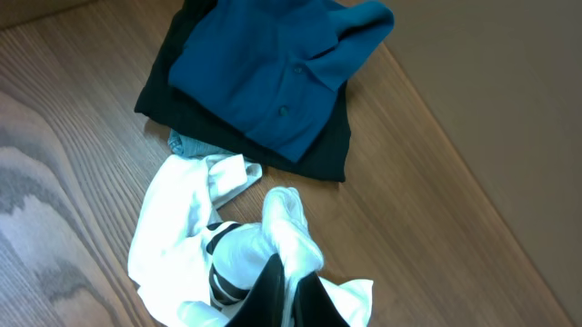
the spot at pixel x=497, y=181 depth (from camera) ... 546 millimetres.
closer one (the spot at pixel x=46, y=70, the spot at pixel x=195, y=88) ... The spot at pixel x=195, y=88.
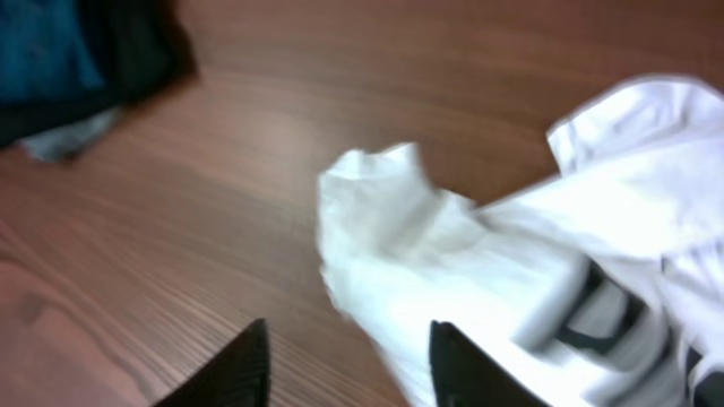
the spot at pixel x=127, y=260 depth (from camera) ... 450 millimetres.
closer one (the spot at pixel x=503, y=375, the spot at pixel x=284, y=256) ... The spot at pixel x=503, y=375.
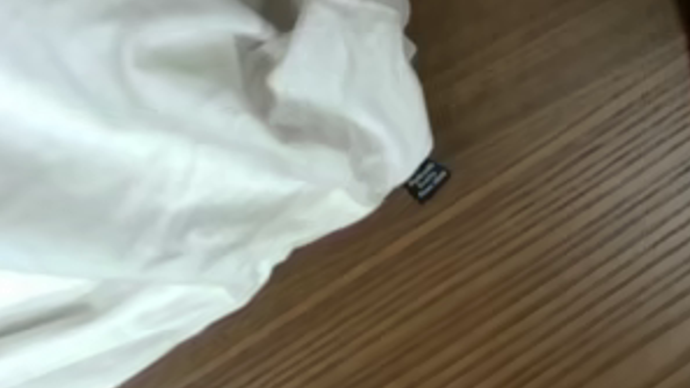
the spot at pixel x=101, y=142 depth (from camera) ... 236 millimetres.
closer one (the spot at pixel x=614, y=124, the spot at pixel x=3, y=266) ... The spot at pixel x=3, y=266.
